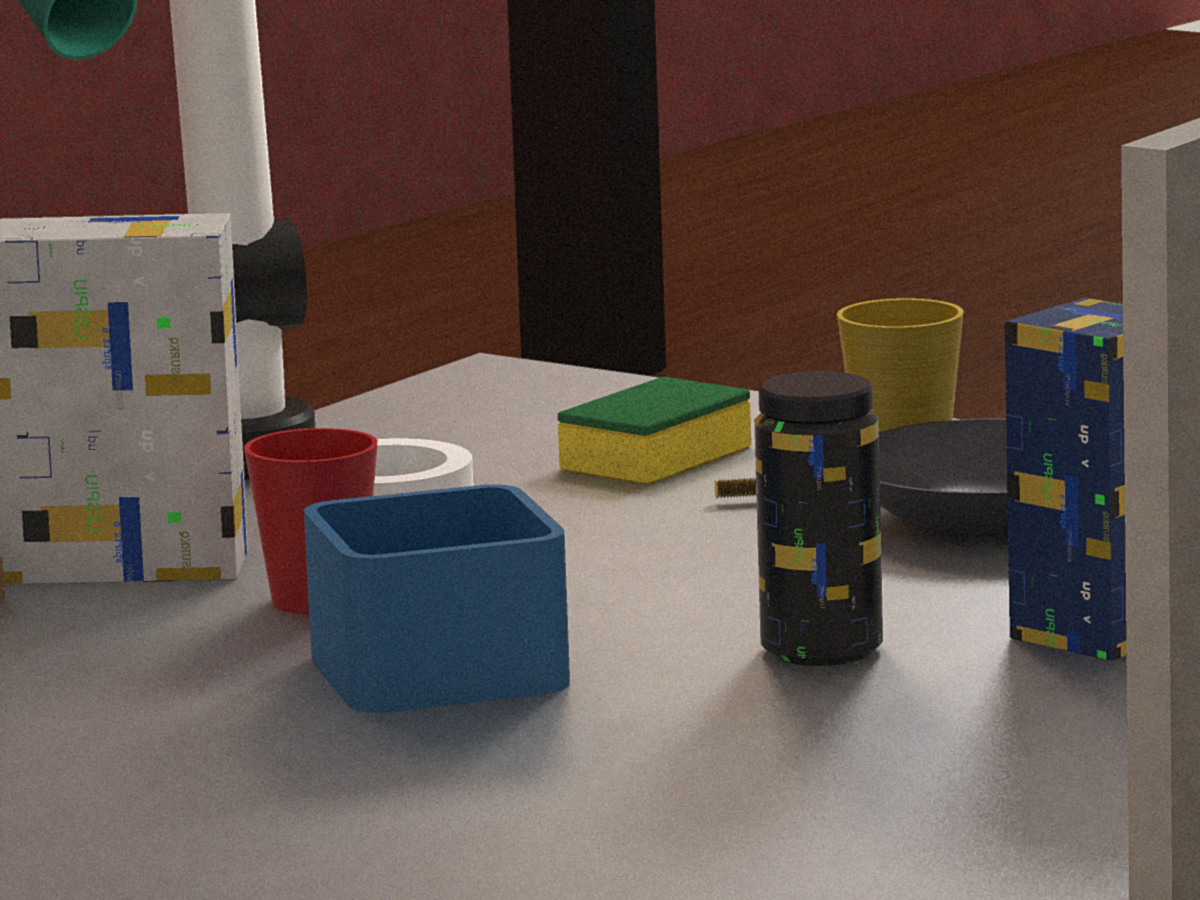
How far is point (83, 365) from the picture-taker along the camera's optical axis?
124.32 inches

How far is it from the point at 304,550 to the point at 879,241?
378.3cm

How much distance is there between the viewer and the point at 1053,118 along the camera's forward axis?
754.9cm

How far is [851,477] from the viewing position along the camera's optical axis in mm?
2954

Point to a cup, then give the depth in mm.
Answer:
(904, 356), 3322 mm

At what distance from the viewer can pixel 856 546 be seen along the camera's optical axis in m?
2.965

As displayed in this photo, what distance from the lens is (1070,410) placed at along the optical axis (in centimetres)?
295.5

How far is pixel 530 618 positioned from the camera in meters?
2.936

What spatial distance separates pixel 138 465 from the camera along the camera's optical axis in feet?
10.405

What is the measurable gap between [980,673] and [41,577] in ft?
1.900

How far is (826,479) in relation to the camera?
2.950m

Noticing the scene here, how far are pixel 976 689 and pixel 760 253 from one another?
3.877 meters

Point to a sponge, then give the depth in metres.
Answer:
[654,430], 3.357 metres

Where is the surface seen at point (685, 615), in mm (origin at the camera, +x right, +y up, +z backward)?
(48, -93, -3085)

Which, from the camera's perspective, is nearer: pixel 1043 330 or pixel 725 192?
pixel 1043 330

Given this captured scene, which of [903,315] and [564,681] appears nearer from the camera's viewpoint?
[564,681]

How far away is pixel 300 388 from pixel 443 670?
10.768 feet

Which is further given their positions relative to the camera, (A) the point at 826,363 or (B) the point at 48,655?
(A) the point at 826,363

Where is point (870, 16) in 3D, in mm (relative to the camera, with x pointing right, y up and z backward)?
(377, 604, -7670)
